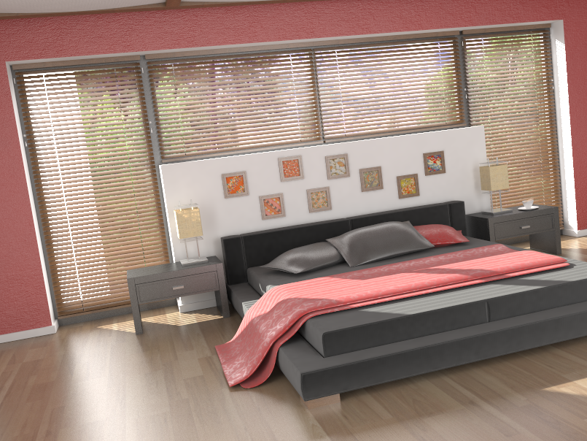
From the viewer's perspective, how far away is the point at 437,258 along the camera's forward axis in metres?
4.41

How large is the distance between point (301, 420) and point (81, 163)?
3209 millimetres

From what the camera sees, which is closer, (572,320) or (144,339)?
(572,320)

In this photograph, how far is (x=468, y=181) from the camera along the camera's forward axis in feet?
19.2

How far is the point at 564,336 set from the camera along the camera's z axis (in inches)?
132

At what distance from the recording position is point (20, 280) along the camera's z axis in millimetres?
5079

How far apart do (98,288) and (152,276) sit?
87cm

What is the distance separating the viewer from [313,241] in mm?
5335

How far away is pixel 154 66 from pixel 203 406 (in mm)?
3109

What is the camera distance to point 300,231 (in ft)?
17.4

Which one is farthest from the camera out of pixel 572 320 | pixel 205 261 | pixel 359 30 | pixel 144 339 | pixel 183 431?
pixel 359 30

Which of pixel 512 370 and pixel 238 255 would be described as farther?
pixel 238 255

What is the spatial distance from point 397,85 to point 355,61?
18.0 inches

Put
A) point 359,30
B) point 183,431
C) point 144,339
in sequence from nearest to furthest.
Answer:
point 183,431, point 144,339, point 359,30

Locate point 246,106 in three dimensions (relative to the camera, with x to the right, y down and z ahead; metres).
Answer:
(-0.40, -0.98, 5.57)

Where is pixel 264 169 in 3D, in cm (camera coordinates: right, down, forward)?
(-24, -43, 537)

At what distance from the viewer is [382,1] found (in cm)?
561

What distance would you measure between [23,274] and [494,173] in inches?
155

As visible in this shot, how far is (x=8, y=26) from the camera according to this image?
16.1 ft

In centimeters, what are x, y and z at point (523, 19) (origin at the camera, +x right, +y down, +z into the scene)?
(214, -187, 596)

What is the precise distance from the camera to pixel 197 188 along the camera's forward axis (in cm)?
525

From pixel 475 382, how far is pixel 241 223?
8.94 ft

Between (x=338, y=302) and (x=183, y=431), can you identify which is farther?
(x=338, y=302)
